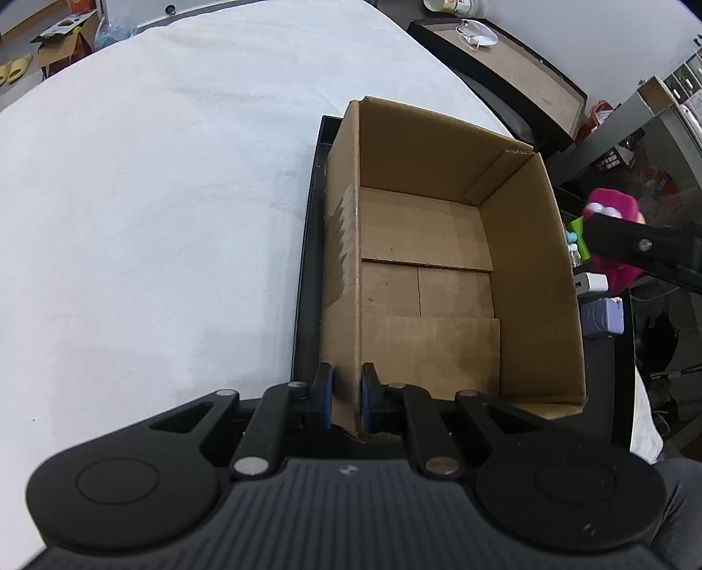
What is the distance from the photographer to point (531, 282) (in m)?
0.210

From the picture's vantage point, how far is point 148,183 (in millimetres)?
225

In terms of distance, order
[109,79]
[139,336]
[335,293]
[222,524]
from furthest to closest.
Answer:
[109,79] → [139,336] → [335,293] → [222,524]

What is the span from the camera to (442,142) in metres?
0.203

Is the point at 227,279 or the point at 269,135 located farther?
the point at 269,135

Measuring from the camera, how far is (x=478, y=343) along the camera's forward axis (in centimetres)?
23.1

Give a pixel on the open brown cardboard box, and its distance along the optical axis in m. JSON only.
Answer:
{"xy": [439, 281], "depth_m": 0.243}

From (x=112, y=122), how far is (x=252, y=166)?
0.171 metres

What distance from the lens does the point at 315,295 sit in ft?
0.713

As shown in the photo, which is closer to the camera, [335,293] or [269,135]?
[335,293]

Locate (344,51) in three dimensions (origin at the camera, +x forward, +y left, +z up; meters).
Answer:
(0.333, 0.003, 0.309)

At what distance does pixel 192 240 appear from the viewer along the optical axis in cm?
22.3

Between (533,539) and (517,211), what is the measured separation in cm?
23.9

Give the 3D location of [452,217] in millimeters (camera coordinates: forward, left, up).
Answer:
(260, -89, 64)

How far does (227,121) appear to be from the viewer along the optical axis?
26.1 centimetres

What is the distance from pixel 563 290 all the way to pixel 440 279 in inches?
3.73

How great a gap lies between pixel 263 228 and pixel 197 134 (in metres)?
0.120

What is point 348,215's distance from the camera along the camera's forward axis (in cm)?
15.9
